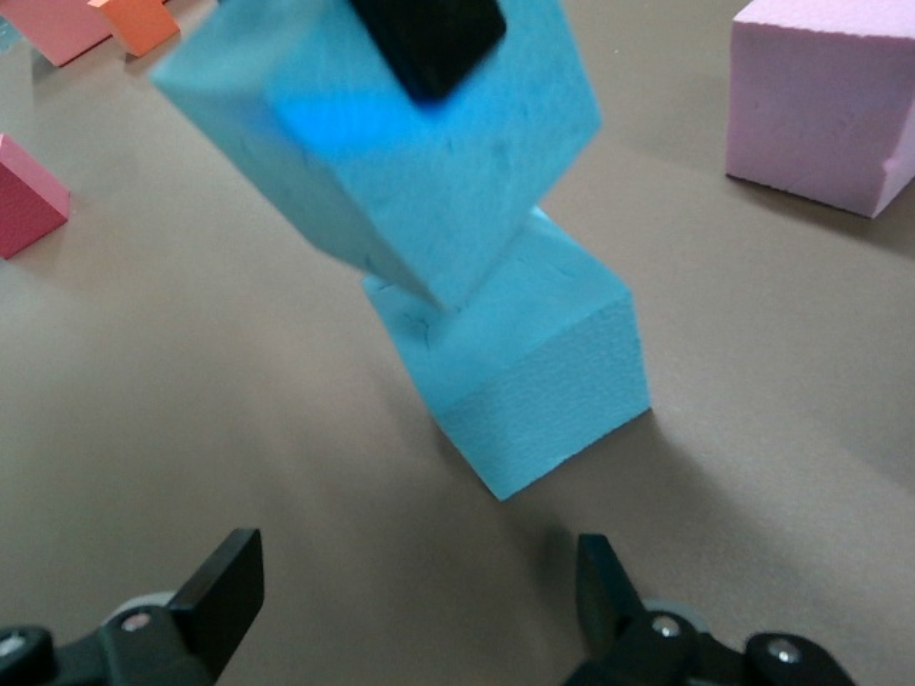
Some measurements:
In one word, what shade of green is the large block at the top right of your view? Pink
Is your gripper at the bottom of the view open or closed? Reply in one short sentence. My gripper is open.
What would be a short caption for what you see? Colourful foam blocks on a table
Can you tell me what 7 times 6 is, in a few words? It's 42
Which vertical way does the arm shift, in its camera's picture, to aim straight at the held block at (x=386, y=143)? up
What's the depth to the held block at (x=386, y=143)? 0.100 m
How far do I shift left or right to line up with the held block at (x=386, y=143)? 0.003 m to the left
